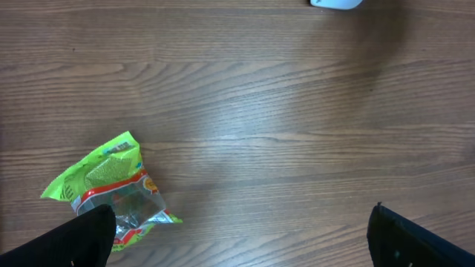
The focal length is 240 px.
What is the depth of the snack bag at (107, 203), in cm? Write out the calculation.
Physical size ≈ 12.7 cm
Edges: (83, 158), (130, 244)
Apparent size = sqrt((130 - 83)^2 + (244 - 158)^2) = 98 px
Distance = focal length * physical size / apparent size = 240 * 12.7 / 98 = 31.1 cm
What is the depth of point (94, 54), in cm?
36.1
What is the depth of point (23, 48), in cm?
34.7
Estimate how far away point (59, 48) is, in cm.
35.4
